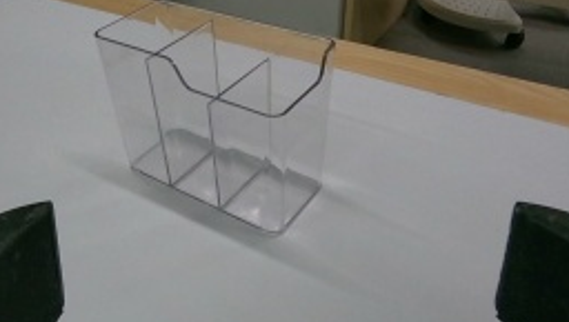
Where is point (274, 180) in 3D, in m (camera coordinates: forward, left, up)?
(0.260, 0.006, -0.011)

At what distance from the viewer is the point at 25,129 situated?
0.372 meters

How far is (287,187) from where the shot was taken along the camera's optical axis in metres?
0.269

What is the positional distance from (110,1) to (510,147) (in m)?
0.522

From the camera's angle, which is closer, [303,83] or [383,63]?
[303,83]

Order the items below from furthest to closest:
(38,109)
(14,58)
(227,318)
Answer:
(14,58) > (38,109) > (227,318)

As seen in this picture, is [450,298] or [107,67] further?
[107,67]

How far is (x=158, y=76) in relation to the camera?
26.0cm

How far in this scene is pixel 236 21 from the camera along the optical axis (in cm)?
29.0

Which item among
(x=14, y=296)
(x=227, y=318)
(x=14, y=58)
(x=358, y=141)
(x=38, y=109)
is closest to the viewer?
(x=14, y=296)

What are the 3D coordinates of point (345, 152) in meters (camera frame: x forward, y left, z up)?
(0.352, -0.042, 0.006)

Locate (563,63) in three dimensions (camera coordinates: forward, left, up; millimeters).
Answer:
(1721, -918, 321)

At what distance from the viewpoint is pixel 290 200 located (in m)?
0.279

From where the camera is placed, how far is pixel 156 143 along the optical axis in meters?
0.298

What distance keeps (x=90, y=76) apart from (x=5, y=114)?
84 mm

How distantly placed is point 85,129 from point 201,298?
0.636 ft

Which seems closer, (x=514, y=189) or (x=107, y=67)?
(x=107, y=67)

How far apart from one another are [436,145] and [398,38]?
5.261ft

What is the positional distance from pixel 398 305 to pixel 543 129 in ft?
0.671

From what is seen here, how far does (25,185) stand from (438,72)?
0.377 meters

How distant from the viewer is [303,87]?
283 mm

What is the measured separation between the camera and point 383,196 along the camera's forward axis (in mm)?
316

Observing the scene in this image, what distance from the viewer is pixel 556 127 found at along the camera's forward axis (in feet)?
1.240
